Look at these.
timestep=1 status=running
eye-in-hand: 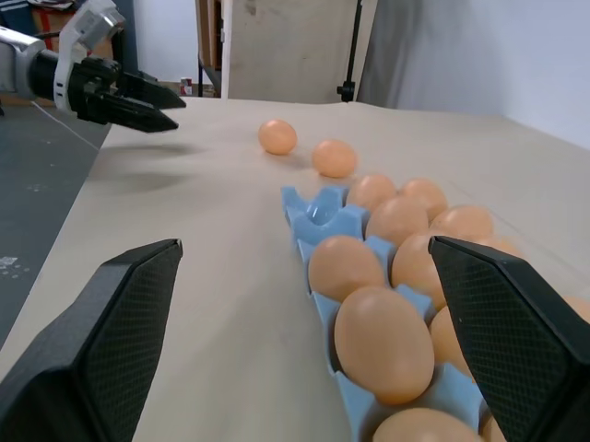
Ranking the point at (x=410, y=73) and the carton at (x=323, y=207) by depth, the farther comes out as the point at (x=410, y=73).
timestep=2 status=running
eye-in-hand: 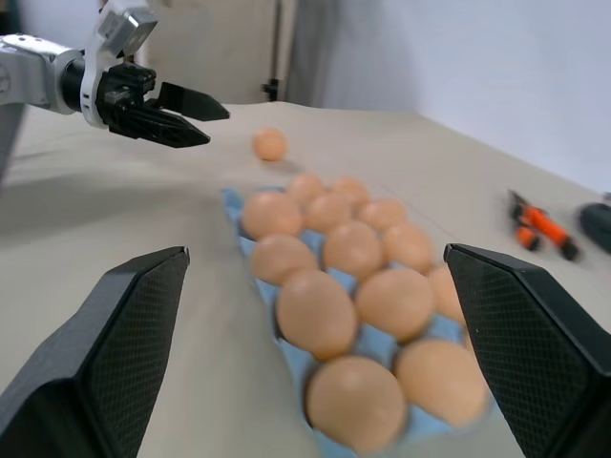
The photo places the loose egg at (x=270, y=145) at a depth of forty-seven centimetres.
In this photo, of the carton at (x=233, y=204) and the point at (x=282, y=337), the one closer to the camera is the point at (x=282, y=337).
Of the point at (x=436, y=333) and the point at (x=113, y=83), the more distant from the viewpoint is the point at (x=113, y=83).
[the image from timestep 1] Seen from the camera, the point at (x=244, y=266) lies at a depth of twenty-six centimetres.
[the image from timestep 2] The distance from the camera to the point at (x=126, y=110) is thirty-three centimetres.
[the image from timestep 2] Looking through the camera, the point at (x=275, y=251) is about twenty-four centimetres away.
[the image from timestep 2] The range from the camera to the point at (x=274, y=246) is twenty-four centimetres.
